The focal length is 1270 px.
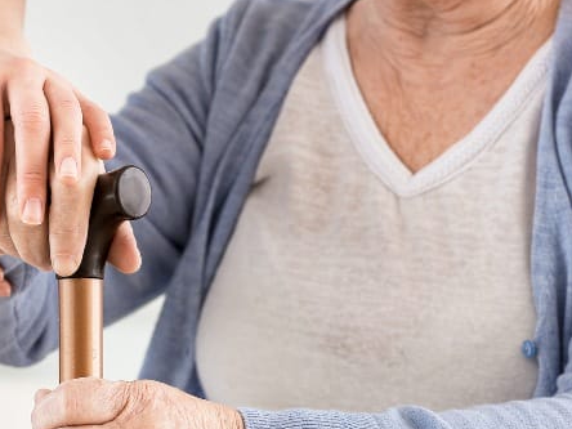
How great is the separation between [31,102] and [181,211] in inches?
17.4

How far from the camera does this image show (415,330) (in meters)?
1.13

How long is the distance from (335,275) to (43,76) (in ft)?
1.26

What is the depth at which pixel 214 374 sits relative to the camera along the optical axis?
1217mm

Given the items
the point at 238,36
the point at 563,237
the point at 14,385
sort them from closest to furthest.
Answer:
the point at 563,237 → the point at 238,36 → the point at 14,385

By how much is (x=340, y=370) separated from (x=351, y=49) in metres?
0.34

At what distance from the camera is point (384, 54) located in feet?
4.14

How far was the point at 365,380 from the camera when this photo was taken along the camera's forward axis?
1.14m

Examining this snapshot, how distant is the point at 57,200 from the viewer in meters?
0.81

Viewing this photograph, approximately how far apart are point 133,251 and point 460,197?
0.40 metres

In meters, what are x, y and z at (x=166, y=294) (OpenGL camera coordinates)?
(-0.12, -0.08, -1.27)

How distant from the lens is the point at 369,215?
118 centimetres

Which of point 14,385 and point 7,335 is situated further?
point 14,385

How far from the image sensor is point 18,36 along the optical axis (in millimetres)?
1008

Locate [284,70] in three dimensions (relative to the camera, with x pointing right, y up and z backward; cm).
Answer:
(0, 14, -128)

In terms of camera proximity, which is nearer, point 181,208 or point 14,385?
point 181,208

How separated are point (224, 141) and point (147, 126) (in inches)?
3.1

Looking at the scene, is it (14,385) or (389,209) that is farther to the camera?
(14,385)

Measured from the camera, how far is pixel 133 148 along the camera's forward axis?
1.25 metres

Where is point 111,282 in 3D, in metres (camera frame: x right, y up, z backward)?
(-0.18, -0.07, -1.28)

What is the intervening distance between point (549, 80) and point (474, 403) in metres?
0.30

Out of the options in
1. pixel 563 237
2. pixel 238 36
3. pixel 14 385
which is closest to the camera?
pixel 563 237

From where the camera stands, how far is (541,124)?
115 centimetres
